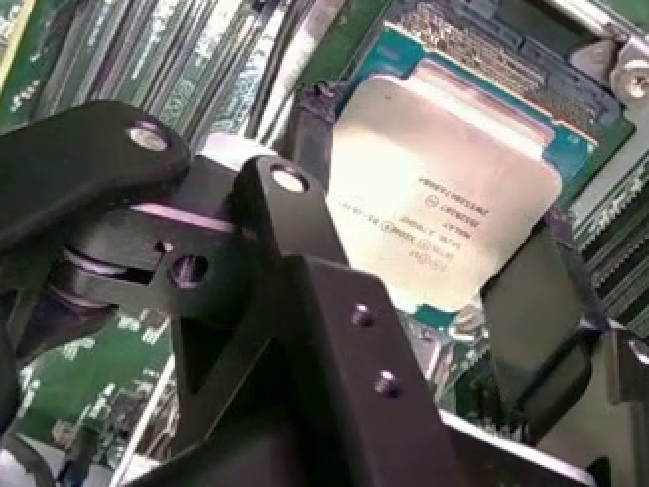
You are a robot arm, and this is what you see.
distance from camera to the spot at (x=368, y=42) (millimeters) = 152
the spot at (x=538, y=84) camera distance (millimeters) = 155
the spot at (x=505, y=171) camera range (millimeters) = 143
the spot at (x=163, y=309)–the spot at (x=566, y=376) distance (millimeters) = 64
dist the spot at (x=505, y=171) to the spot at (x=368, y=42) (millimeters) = 37
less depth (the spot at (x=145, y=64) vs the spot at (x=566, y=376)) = spot at (x=566, y=376)
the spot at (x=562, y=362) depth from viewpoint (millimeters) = 127
